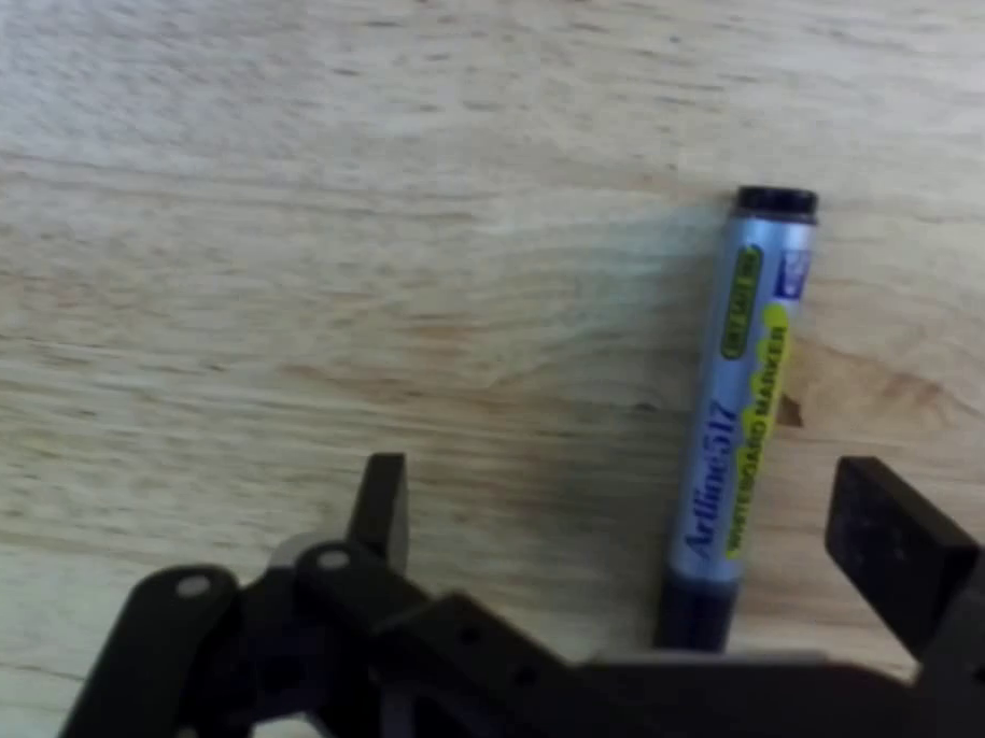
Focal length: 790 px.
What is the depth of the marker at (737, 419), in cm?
16.8
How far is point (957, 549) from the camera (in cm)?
12.4
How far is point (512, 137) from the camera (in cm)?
18.1
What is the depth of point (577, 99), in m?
0.178
